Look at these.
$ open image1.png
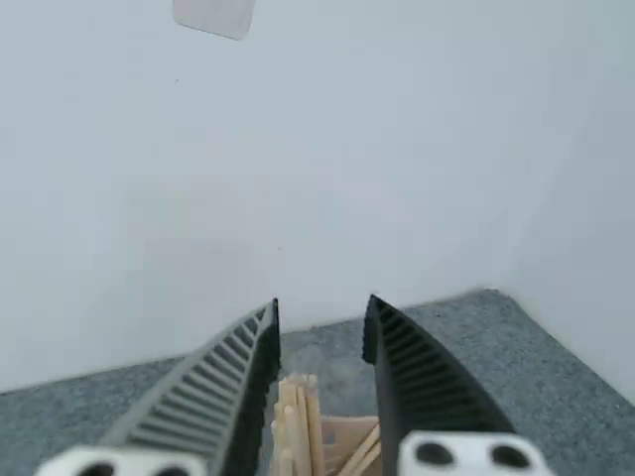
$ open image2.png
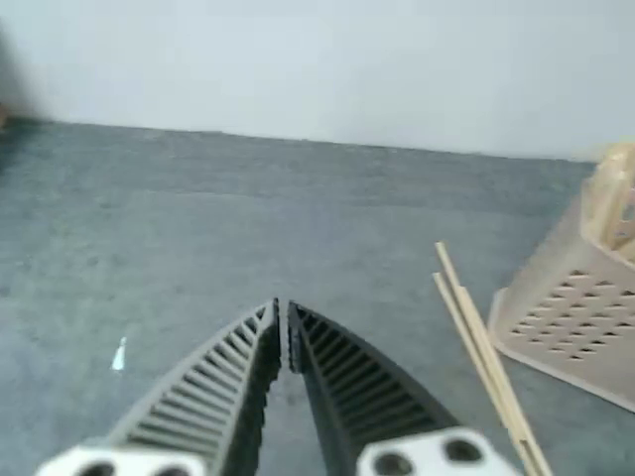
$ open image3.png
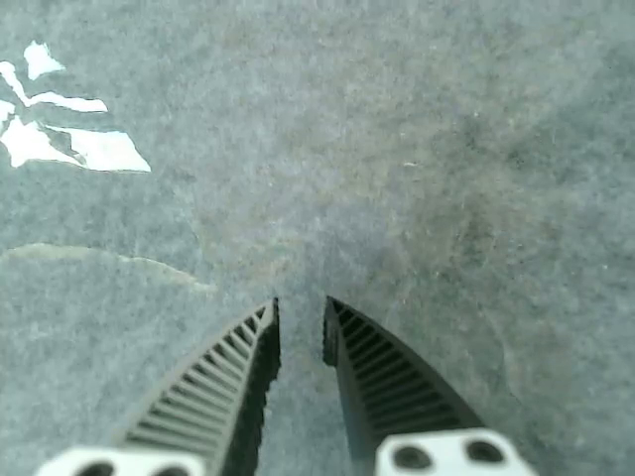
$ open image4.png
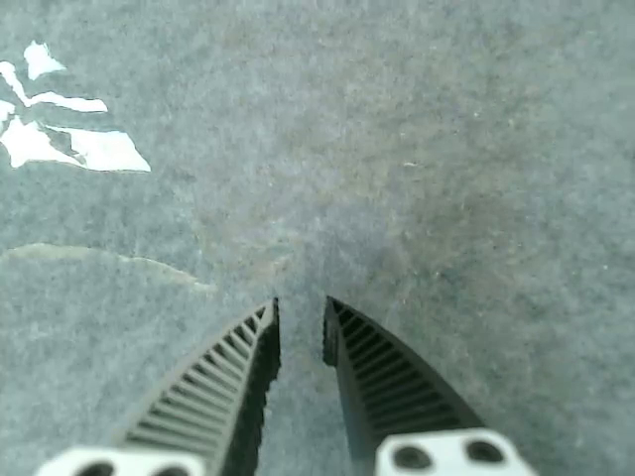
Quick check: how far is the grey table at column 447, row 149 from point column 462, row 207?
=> It's about 23mm.
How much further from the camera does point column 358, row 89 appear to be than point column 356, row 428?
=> 91mm.
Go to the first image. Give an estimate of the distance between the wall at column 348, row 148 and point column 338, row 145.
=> They're about 14mm apart.
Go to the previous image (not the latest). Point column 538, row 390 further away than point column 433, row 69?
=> no
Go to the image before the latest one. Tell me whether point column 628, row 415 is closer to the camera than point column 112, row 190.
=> yes
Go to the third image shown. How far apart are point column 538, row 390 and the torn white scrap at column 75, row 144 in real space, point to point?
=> About 190mm apart.
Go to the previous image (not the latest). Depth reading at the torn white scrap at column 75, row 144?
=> I'd say 175mm.
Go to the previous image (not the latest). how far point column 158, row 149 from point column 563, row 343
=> Roughly 162mm.
